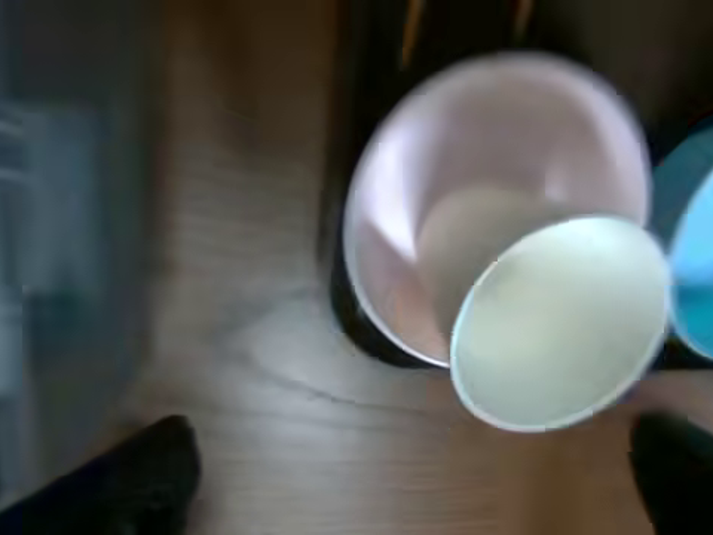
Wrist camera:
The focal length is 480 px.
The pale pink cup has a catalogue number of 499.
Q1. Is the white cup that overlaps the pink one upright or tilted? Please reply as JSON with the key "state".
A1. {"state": "tilted"}

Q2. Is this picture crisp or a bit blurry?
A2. A bit blurry

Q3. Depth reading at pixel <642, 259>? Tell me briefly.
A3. The depth of pixel <642, 259> is 12.8 centimetres.

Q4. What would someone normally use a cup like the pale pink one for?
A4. Holding drinks

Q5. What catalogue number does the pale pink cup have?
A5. 499

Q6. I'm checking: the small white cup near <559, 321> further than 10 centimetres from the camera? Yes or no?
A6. Yes.

